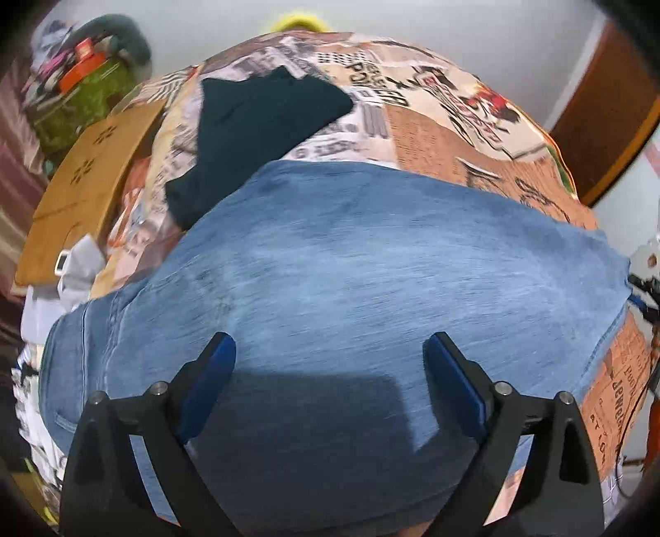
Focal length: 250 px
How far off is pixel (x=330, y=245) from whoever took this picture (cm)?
15.6 cm
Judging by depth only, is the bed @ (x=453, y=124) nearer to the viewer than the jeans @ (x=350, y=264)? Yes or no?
No
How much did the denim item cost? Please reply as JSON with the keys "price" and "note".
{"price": null, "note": "The photo doesn't show what the denim item cost."}
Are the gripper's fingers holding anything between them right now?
No, they're open and empty.
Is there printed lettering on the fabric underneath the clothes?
Yes, the fabric underneath has printed lettering on it.
